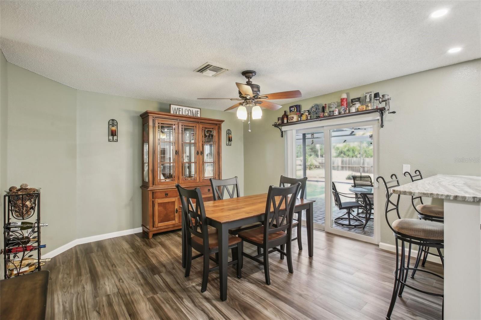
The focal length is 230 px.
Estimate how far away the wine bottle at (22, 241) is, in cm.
225.0
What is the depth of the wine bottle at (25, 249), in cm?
223.4
